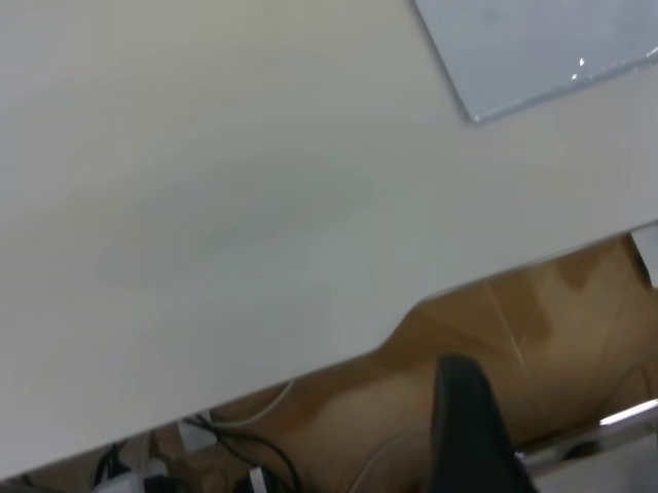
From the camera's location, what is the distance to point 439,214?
18.72 inches

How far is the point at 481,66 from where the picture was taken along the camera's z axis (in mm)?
510

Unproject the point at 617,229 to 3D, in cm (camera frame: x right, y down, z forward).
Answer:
(21.1, -1.8, 47.6)

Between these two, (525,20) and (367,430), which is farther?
(367,430)

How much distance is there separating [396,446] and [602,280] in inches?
22.12

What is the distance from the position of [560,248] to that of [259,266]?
22.4 cm

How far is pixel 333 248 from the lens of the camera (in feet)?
1.527

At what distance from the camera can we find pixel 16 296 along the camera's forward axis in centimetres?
44.9

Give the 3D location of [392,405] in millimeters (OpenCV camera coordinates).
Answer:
(108, 291, 1212)

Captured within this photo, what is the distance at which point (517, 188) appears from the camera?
1.584 feet

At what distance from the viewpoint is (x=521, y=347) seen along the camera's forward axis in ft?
4.216

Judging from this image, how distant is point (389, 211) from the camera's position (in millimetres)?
475

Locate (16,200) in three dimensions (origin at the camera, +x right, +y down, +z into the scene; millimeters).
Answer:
(-235, -39, 469)

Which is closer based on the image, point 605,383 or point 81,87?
point 81,87

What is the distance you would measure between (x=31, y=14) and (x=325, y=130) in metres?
0.257

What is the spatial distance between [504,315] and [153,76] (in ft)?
3.232

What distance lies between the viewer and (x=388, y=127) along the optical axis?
494 millimetres

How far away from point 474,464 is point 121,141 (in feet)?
1.483

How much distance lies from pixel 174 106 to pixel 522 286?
1009mm

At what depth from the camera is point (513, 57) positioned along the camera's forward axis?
1.681 feet
